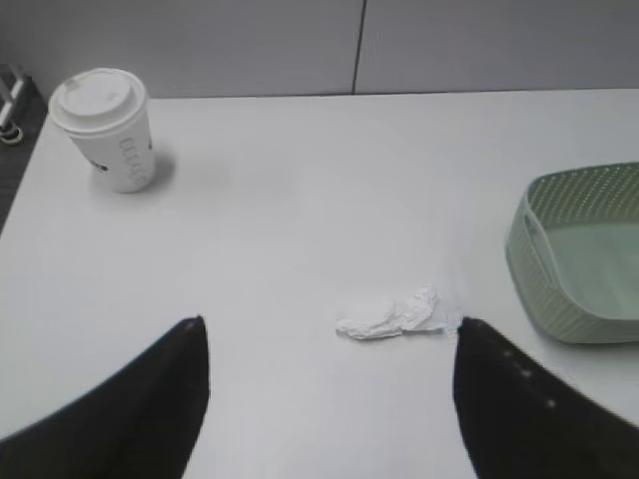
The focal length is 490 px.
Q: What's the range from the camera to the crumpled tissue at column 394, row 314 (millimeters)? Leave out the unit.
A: 464
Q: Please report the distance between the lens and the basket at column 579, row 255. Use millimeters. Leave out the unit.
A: 515
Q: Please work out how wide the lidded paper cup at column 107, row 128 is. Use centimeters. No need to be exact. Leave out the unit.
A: 8
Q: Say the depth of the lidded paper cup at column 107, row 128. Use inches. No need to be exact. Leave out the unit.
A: 18
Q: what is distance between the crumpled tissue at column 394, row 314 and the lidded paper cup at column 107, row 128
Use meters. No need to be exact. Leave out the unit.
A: 0.32
